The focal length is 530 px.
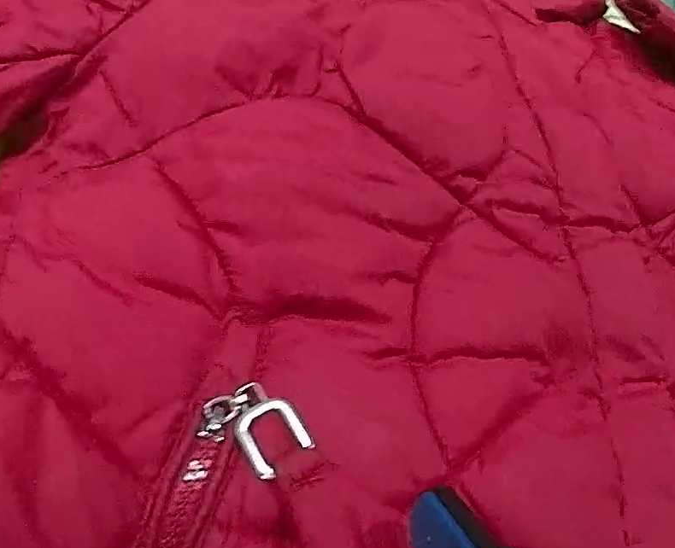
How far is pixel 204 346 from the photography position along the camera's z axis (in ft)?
0.503

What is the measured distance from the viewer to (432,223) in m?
0.195

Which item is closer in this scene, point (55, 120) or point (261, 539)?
point (261, 539)

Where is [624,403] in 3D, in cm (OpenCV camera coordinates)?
(11.9, 4.6, 18.7)

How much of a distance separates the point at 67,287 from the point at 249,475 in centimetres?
7.7

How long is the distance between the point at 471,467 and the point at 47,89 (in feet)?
0.658

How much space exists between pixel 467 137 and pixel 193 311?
13.7cm

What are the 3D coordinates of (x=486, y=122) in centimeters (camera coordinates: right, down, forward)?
(7.0, -6.8, 22.6)

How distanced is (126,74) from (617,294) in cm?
21.9

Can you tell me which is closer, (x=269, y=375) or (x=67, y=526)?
(x=67, y=526)

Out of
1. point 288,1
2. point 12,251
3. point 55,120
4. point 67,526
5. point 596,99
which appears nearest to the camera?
point 67,526

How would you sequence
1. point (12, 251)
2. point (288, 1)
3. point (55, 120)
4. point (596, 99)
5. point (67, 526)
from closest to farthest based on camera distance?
1. point (67, 526)
2. point (12, 251)
3. point (55, 120)
4. point (288, 1)
5. point (596, 99)

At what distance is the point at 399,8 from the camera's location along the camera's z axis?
0.786 ft

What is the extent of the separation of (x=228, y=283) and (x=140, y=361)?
0.038 metres

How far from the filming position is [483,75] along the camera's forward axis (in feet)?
0.795

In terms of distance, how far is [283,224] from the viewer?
6.86 inches

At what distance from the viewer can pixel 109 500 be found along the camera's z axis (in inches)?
4.67

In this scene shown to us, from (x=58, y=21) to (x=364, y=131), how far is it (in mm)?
131

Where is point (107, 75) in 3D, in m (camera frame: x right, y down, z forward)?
(-0.083, -0.079, 0.179)

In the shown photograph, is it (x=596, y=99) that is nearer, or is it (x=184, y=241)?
(x=184, y=241)

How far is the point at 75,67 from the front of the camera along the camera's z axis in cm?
17.7

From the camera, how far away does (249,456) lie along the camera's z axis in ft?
0.450

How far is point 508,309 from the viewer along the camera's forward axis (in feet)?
0.610
